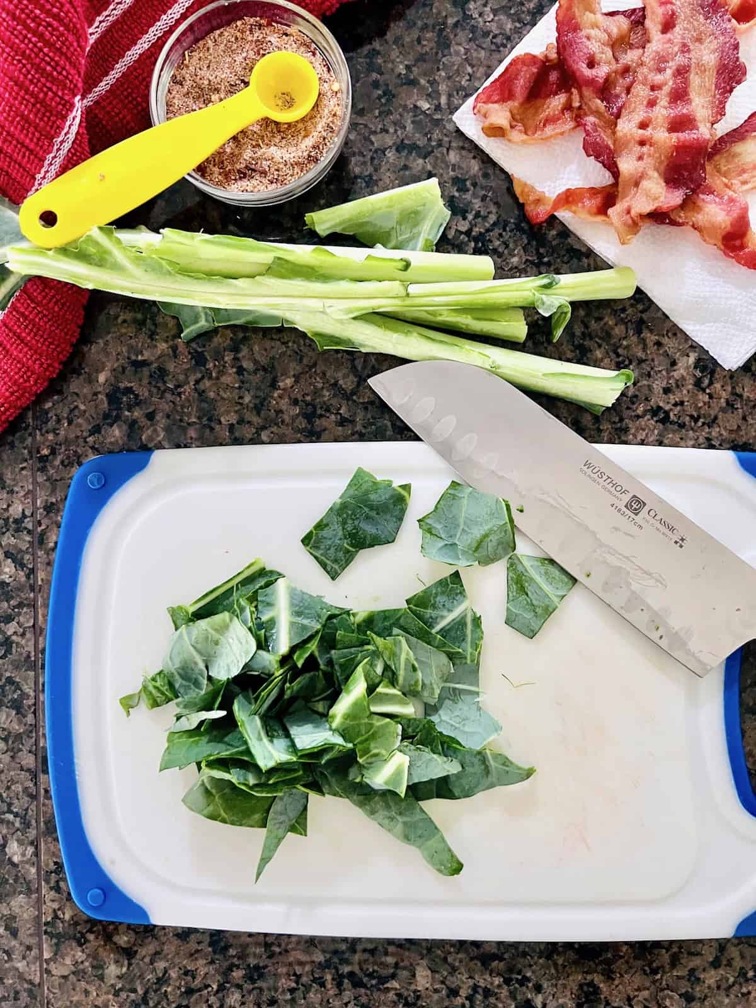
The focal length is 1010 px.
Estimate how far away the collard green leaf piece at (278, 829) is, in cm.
36.4
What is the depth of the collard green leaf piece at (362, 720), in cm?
35.1
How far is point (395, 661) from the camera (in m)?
0.362
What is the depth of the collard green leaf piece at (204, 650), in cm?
36.5
